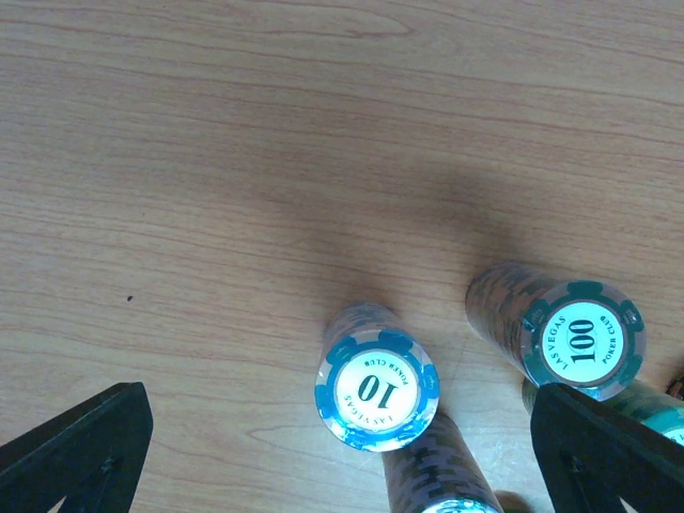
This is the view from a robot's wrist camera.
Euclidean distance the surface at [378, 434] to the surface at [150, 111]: 7 inches
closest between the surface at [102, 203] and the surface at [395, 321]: the surface at [395, 321]
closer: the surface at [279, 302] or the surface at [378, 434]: the surface at [378, 434]
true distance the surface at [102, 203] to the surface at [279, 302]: 4 inches
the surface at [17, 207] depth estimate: 8 inches
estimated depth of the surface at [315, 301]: 8 inches
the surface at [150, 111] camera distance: 8 inches
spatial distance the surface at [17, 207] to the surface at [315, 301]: 6 inches
